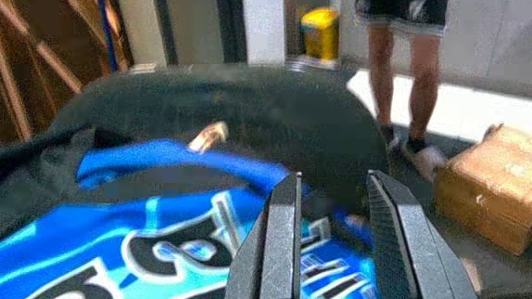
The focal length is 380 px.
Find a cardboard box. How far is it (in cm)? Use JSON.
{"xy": [511, 186], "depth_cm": 102.8}
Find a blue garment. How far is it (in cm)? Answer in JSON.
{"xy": [140, 286], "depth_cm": 16.8}
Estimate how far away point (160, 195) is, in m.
0.23
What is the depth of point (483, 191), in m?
1.06
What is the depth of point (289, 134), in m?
0.43
